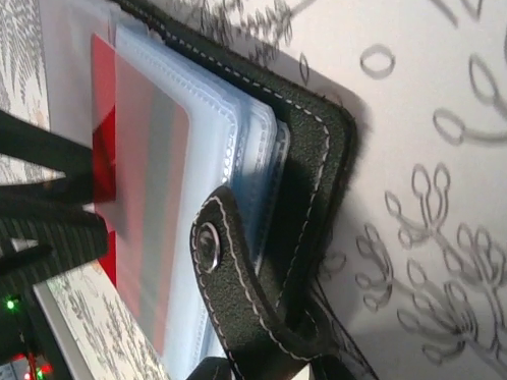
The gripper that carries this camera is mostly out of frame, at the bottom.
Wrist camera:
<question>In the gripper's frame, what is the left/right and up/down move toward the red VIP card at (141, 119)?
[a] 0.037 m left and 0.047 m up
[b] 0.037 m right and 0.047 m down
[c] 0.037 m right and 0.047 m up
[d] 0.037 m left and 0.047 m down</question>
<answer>[a] 0.037 m left and 0.047 m up</answer>
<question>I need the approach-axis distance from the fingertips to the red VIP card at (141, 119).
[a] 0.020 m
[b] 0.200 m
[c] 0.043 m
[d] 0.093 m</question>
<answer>[c] 0.043 m</answer>
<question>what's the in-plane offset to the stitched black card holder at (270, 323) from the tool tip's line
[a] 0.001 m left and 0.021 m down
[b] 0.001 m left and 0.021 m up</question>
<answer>[b] 0.001 m left and 0.021 m up</answer>
